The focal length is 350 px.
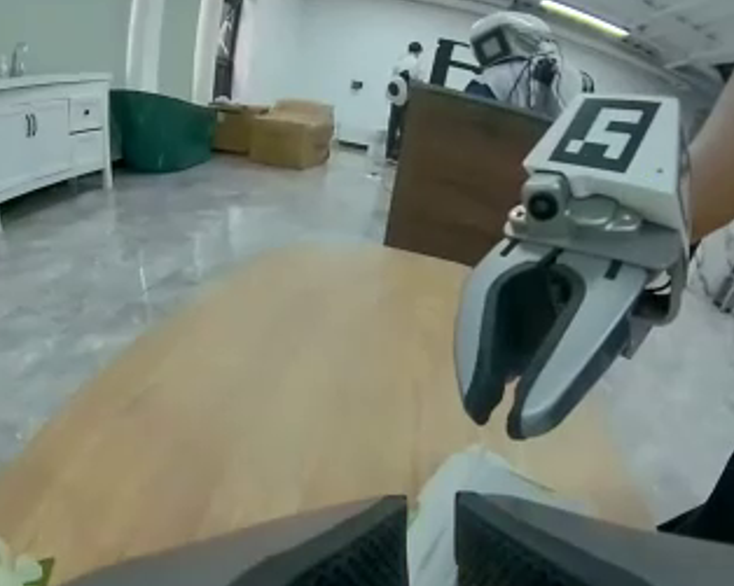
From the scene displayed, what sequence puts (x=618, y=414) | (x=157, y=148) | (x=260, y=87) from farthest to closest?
1. (x=260, y=87)
2. (x=157, y=148)
3. (x=618, y=414)

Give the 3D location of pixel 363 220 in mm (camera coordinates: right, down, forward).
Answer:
(-28, -478, 2330)

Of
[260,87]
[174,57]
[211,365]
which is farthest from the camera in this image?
[260,87]

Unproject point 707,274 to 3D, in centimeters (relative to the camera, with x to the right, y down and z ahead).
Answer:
(286.3, -23.3, 218.2)

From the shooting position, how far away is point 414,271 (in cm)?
56.2

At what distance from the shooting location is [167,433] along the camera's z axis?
0.25m

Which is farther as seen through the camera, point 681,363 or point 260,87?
point 260,87

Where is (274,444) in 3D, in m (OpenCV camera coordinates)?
(-0.073, 0.114, 0.255)

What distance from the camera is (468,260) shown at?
84.0 cm

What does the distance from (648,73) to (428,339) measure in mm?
6204

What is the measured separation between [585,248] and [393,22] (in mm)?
5521

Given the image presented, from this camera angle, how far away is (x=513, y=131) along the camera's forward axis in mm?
686

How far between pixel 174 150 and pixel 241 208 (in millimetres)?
1204

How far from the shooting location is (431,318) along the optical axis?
0.44 meters

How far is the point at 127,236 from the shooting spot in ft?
5.42

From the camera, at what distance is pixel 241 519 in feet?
0.66

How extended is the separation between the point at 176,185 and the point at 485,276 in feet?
9.43

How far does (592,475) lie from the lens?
0.24 meters

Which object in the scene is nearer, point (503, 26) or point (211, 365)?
point (211, 365)

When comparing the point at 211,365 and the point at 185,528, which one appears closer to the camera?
the point at 185,528

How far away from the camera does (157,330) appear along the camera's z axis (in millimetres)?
353

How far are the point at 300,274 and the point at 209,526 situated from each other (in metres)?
0.35

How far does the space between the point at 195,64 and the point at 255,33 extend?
3.164 feet
